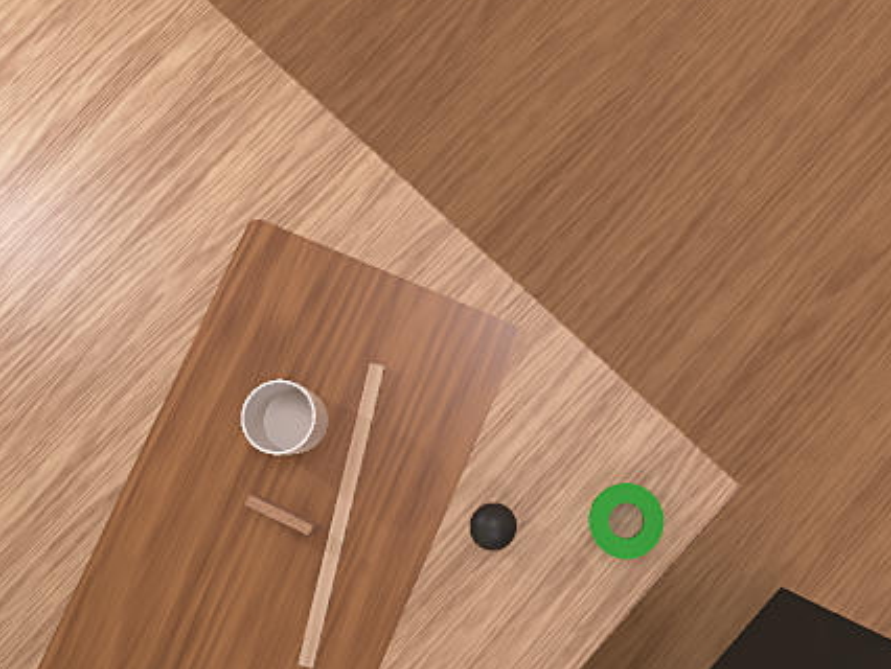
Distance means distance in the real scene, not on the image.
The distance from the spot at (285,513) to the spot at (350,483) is 0.063 m.
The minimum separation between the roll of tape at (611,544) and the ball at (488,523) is 0.065 m.
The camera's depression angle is 81°.
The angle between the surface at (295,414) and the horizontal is 0°.
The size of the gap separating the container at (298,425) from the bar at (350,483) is 0.026 m.
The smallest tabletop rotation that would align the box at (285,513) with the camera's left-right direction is 26°.
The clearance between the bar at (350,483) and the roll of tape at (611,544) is 0.213 m.
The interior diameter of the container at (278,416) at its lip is 0.060 m.
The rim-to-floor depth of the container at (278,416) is 0.060 m.
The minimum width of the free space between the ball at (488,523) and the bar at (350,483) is 0.110 m.
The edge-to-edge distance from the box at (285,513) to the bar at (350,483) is 0.011 m.
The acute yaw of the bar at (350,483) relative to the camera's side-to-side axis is 77°.
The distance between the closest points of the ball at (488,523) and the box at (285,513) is 0.137 m.
